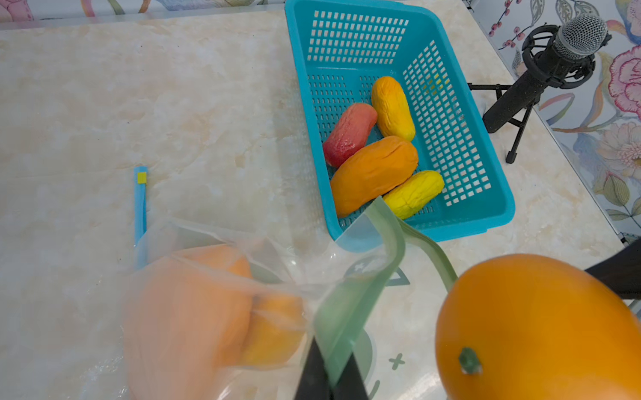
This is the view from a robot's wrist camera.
1. depth from camera for the blue zipper strip @ (140, 200)
A rough figure will do.
352 millimeters
2. Let me know the depth of point (477, 111). A rough figure will do.
405 millimeters
3. If you measured straight from the teal basket @ (503, 200) to the small tripod @ (520, 125) with a ruler, what would you get? A rough figure will do.
231 millimeters
4. I want to know how far the small tripod @ (520, 125) is from the camera. A rough figure will do.
508 millimeters
5. What distance separates point (293, 147) from the camera? A rough figure will do.
430 millimeters
6. Estimate depth: point (441, 210). A rough figure will do.
448 millimeters
7. How far does the camera sit from the teal basket @ (503, 200)? A rough figure will do.
368 millimeters
8. Say which is more distant from the camera: point (228, 33) or point (401, 162).
point (228, 33)
